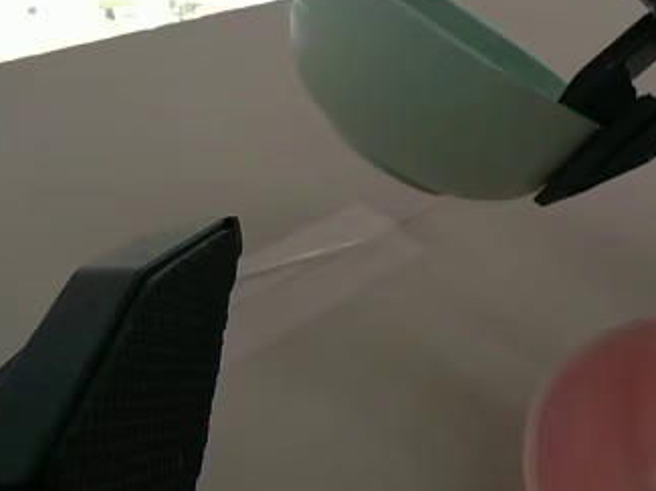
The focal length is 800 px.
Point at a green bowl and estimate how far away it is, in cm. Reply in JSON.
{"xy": [426, 91], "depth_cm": 24.6}
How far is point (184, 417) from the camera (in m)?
0.081
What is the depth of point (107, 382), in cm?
6.5
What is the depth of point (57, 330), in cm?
6.9
